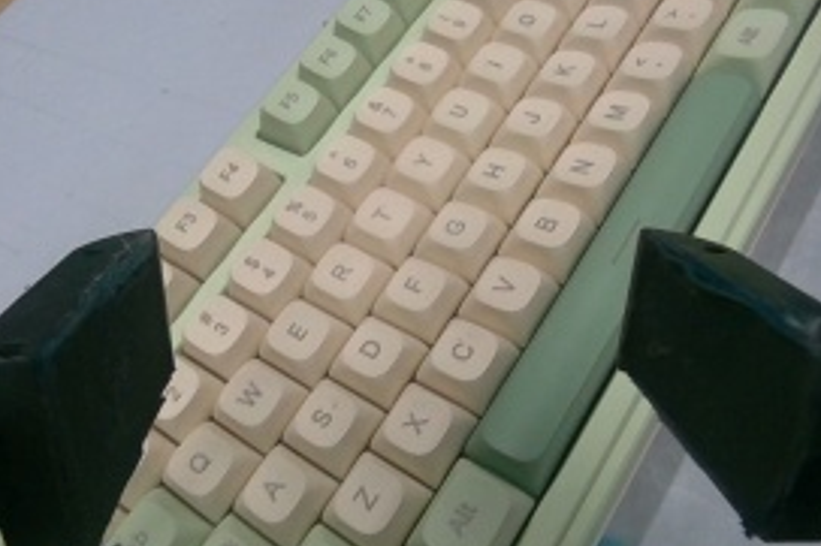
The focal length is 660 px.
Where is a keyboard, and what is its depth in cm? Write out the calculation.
Position in the image: (538, 104)
Edges: (212, 163), (616, 374)
Span in the image = √((616 - 212)² + (374 - 163)²) = 456 px
Physical span ≈ 11.9 cm
Distance = focal length · physical span / span in the image = 660 · 11.9 / 456 = 17.2 cm
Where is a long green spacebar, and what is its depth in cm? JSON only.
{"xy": [529, 426], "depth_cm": 13.4}
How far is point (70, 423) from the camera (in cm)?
7.6
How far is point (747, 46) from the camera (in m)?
0.165
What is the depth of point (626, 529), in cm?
14.6
